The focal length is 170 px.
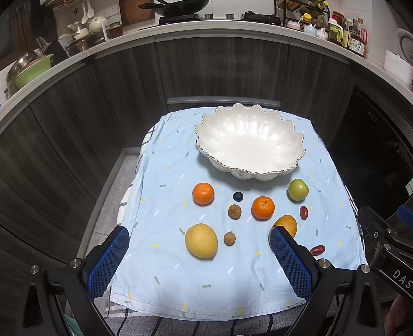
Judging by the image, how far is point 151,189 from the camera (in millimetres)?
381

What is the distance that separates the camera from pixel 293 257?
0.236 ft

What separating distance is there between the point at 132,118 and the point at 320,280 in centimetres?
104.5

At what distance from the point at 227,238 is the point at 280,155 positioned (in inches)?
10.62

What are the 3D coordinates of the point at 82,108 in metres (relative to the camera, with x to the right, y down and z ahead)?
(-0.598, -0.302, 0.645)

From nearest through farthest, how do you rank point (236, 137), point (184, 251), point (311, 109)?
point (184, 251), point (236, 137), point (311, 109)

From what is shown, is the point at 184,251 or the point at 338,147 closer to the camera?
the point at 184,251

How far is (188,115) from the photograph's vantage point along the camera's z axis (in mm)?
586

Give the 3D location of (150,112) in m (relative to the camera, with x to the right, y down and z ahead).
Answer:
(-0.306, -0.310, 0.883)

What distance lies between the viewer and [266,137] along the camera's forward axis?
0.49m

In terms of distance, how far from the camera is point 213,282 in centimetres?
24.6

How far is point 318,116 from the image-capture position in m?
0.78

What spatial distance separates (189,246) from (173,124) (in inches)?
16.01

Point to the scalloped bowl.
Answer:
[251,145]

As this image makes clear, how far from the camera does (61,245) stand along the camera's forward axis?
0.49 m

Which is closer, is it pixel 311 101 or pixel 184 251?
pixel 184 251

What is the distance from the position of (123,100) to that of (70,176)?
0.49 metres

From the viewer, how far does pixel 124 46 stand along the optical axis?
23.06 inches
